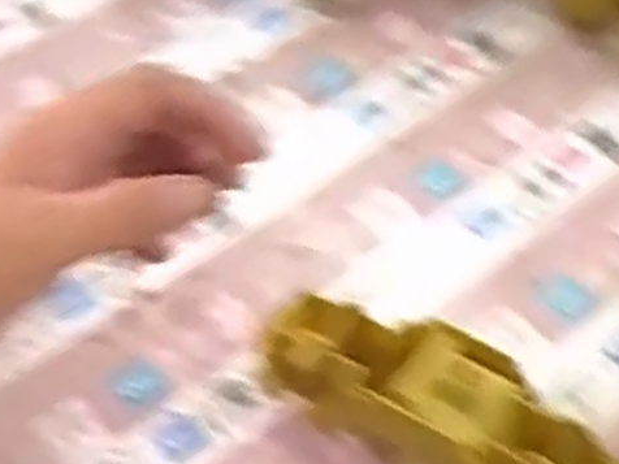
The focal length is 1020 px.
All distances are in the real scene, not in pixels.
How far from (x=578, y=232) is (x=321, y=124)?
0.508ft

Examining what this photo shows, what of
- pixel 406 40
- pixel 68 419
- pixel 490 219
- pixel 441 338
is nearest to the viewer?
pixel 441 338

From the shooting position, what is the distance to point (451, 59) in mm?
594

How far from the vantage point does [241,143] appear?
38.6cm

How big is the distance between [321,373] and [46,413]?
0.143m

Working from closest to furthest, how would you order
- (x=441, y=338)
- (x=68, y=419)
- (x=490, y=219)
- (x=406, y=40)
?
(x=441, y=338), (x=68, y=419), (x=490, y=219), (x=406, y=40)

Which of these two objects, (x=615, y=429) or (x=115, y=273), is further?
(x=115, y=273)

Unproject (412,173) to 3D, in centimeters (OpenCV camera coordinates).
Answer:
(5.6, -3.1, 54.9)

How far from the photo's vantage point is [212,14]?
62.3 cm

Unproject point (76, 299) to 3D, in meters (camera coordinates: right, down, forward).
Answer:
(-0.115, 0.034, 0.513)

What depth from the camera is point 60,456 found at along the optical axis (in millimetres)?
469

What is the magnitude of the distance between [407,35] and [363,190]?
0.112 meters

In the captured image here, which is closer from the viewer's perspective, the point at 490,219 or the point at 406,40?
the point at 490,219

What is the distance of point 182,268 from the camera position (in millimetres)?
521

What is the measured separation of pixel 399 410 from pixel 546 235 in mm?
152

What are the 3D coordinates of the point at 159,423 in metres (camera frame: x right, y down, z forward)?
(-0.069, 0.088, 0.473)

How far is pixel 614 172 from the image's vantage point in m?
0.534

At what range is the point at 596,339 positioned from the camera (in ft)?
1.569

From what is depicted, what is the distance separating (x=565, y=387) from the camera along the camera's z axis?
46.8 cm

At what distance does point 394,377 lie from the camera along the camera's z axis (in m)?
0.416

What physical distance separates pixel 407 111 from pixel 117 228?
261 millimetres

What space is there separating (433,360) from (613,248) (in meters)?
0.136
